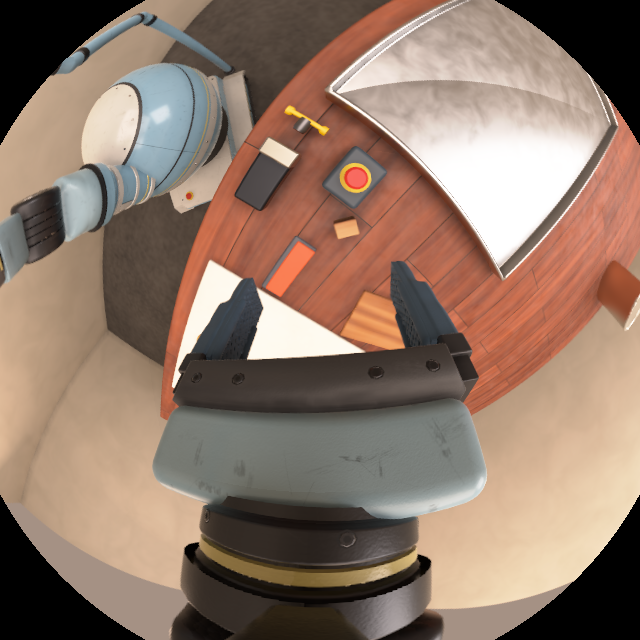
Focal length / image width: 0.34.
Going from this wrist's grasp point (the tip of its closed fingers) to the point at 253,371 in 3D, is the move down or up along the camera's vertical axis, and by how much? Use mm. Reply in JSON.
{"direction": "down", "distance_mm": 41}

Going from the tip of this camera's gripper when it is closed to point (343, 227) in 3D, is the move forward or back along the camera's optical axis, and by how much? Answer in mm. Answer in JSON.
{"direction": "forward", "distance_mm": 203}

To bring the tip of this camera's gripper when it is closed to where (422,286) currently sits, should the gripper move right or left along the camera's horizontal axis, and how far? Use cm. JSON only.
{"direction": "right", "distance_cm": 5.3}

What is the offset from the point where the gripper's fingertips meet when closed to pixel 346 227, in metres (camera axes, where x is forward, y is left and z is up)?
(0.203, -0.044, 0.135)

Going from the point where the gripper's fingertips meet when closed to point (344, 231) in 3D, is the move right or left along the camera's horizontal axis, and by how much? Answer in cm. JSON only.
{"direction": "right", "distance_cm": 4.1}

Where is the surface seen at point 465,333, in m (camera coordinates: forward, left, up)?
(0.536, -0.419, -0.039)

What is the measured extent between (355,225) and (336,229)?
0.034 metres

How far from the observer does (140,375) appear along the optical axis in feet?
5.998

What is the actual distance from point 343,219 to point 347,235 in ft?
0.101

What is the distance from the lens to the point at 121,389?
157.5 cm

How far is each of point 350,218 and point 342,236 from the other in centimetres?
3.6

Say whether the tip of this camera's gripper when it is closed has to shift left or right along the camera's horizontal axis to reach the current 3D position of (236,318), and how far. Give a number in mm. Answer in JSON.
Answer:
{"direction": "left", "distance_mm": 48}

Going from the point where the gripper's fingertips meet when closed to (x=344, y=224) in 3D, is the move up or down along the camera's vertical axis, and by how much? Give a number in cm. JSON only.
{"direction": "up", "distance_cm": 14.0}

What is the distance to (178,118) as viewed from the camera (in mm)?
317

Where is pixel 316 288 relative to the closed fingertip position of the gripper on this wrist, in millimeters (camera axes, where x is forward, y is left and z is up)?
(319, 9, 44)

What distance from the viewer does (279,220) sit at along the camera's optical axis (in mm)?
377

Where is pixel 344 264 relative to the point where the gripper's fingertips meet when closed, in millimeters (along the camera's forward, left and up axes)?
(280, -48, 88)

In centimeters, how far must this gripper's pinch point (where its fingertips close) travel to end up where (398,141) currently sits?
28.8

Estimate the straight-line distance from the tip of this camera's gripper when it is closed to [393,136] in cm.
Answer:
28.8

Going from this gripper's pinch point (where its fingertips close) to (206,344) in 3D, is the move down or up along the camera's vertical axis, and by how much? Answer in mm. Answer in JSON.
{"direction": "down", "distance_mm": 36}
